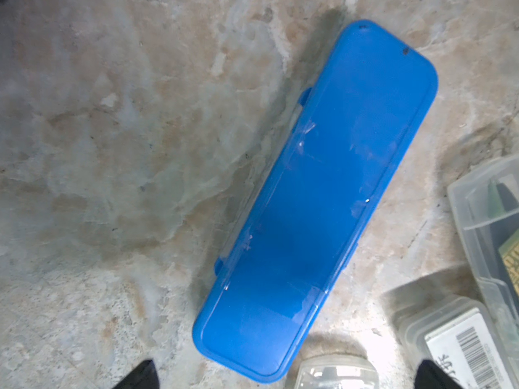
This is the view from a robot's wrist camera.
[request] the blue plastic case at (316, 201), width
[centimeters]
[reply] 5 cm
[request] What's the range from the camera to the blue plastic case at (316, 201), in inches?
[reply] 5 in
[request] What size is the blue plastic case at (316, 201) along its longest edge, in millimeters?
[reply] 168 mm
